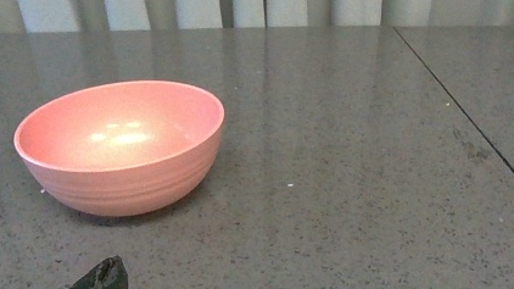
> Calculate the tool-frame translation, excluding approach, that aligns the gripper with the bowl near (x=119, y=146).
Left: 12.8 centimetres / down: 11.7 centimetres
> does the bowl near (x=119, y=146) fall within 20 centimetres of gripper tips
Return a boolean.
False
